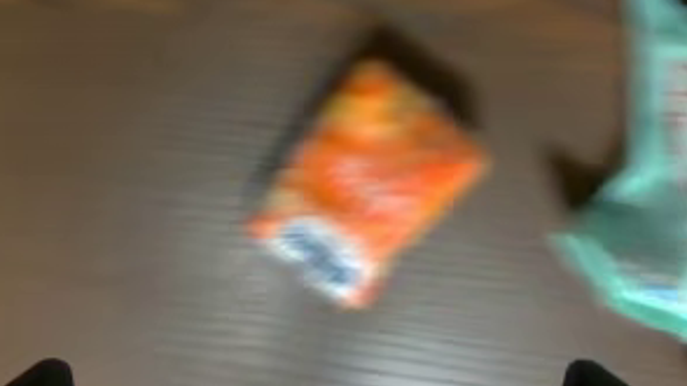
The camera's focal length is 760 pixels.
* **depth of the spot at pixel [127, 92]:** 27.9 cm
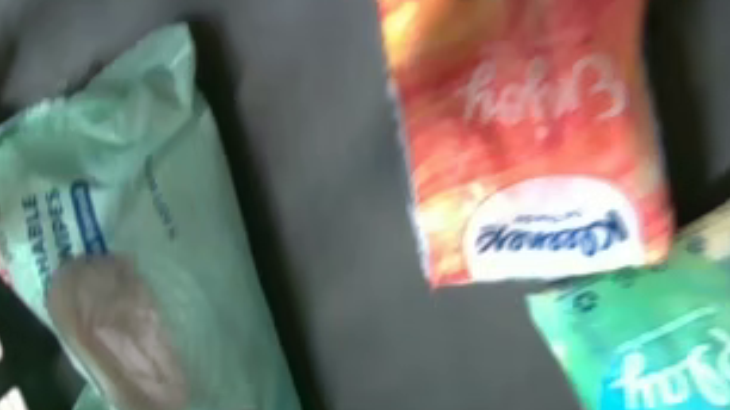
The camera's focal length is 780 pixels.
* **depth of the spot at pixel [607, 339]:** 17.4 cm
